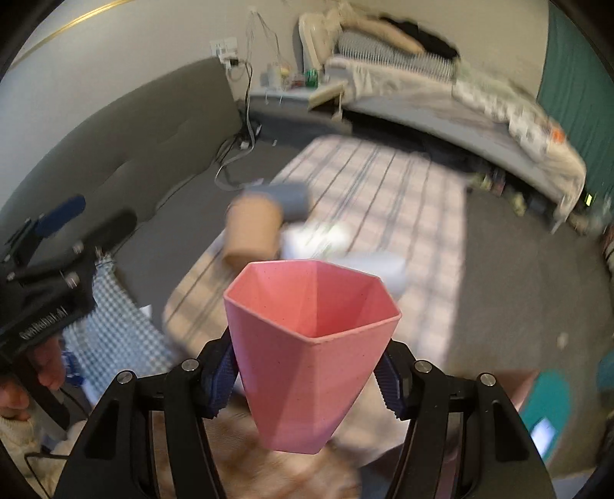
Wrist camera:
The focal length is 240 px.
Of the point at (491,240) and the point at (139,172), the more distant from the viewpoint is the point at (491,240).
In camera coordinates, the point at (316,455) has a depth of 190 mm.
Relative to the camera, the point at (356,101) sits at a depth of 1308 mm.
